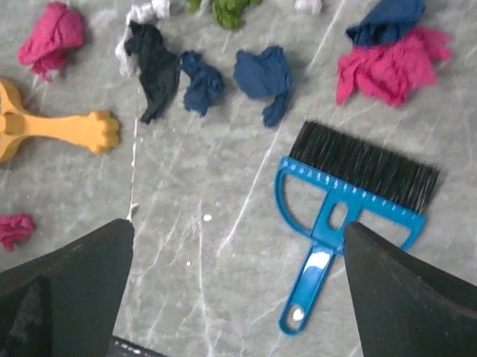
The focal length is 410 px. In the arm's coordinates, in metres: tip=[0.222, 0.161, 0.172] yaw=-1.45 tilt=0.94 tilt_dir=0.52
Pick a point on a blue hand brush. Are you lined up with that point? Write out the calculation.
Blue hand brush: pixel (369, 178)
Spot straight below the gripper: (351, 198)
Offset right in the picture: about 0.012 m
Offset up in the picture: about 0.015 m
Picture right, in the arm's axes = (cos(yaw), sin(yaw)) = (cos(-1.45), sin(-1.45)) = (0.121, -0.993)
Picture up, in the arm's axes = (-sin(yaw), cos(yaw)) = (0.993, 0.121)
Move = offset right * picture right + offset up * picture up = 0.012 * (0.121, -0.993) + 0.015 * (0.993, 0.121) = (0.016, -0.010) m
Goal = tip + move = (0.222, 0.161) + (0.016, -0.010) = (0.238, 0.151) m
Length of the move = sqrt(0.016^2 + (-0.010)^2) = 0.019 m
Lined up (within 0.02 m)? 0.019 < 0.02, so yes
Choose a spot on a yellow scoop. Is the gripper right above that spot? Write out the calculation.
Yellow scoop: pixel (91, 133)
Spot straight below the gripper: (351, 198)
Offset right in the picture: about -0.234 m
Offset up in the picture: about 0.053 m
Picture right, in the arm's axes = (cos(yaw), sin(yaw)) = (cos(-1.45), sin(-1.45)) = (0.121, -0.993)
Picture up, in the arm's axes = (-sin(yaw), cos(yaw)) = (0.993, 0.121)
Move = offset right * picture right + offset up * picture up = -0.234 * (0.121, -0.993) + 0.053 * (0.993, 0.121) = (0.024, 0.239) m
Goal = tip + move = (0.222, 0.161) + (0.024, 0.239) = (0.246, 0.400) m
Length of the move = sqrt(0.024^2 + 0.239^2) = 0.240 m
Lined up (within 0.02 m)? 0.240 >= 0.02, so no
